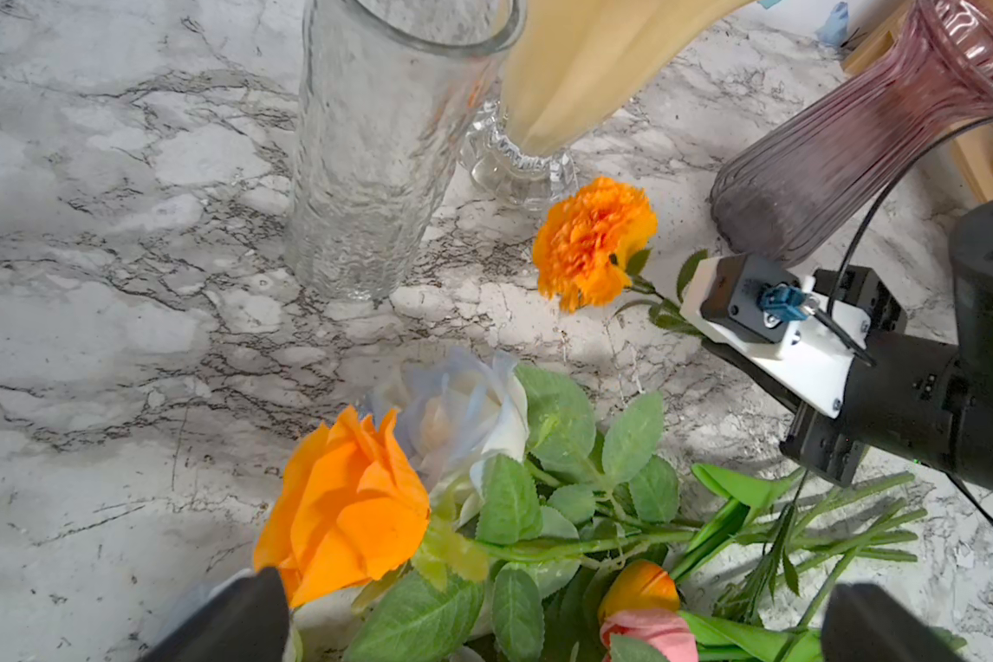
Along the image's vertical axis, the pink rose at (675, 633) is displaced from the purple vase in this direction: down.
The orange rose at (346, 529), when compared with the pink rose at (675, 633) in the photo, sits on the left.
Considering only the image's vertical axis, the way the pink rose at (675, 633) lies from the orange rose at (346, 529) is down.
If the purple vase were picked up and set down at the orange rose at (346, 529), it would have traveled across the image to the left.
toward the purple vase, the camera-relative depth direction for the pink rose at (675, 633): farther
Pushing the orange rose at (346, 529) to the purple vase moves it, in depth from the camera, farther
